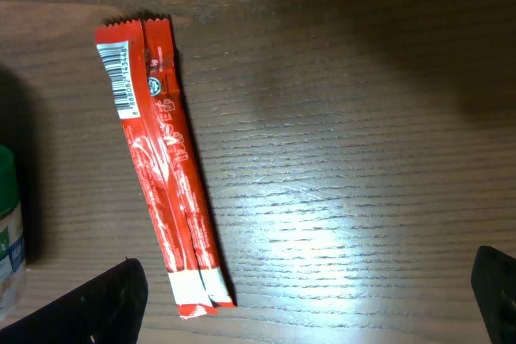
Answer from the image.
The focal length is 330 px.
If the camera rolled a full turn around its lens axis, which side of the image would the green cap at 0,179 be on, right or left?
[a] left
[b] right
[a]
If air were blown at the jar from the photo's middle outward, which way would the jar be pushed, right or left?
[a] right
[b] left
[b]
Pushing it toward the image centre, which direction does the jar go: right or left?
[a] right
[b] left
[a]
